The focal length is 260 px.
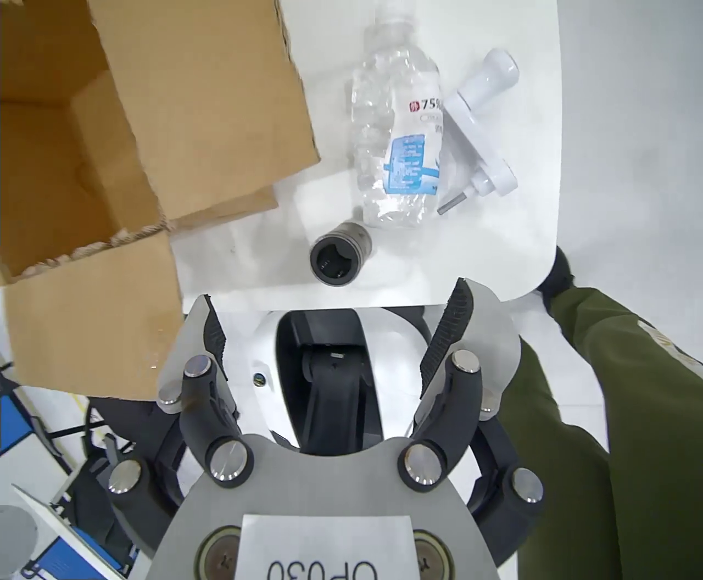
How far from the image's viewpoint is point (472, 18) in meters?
0.194

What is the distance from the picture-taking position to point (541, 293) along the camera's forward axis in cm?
79.4

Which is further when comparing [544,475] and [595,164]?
[595,164]

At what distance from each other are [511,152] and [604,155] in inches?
28.51

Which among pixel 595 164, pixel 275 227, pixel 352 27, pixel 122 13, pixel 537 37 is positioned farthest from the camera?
pixel 595 164

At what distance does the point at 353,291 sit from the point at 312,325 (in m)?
0.473

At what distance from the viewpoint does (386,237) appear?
0.946ft

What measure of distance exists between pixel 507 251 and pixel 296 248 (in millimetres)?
234

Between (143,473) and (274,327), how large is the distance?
0.712 m

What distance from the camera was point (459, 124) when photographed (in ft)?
0.682

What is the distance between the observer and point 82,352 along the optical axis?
9.02 inches

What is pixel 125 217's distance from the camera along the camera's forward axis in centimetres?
38.7

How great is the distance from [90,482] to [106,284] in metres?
1.493

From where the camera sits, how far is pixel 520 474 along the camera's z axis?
6.6 cm

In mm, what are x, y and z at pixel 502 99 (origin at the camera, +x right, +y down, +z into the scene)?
(147, -162, 209)

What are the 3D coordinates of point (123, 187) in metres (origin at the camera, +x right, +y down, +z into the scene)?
(-0.298, -0.143, 0.369)

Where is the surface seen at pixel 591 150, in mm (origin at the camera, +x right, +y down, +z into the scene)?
(692, -364, 621)

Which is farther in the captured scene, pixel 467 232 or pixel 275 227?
pixel 275 227

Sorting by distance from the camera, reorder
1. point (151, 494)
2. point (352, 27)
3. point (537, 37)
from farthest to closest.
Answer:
point (352, 27) → point (537, 37) → point (151, 494)

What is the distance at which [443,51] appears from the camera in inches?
8.26

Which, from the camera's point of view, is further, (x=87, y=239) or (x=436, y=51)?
(x=87, y=239)

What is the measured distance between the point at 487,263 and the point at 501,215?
50 millimetres

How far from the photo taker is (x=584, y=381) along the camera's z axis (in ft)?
2.797
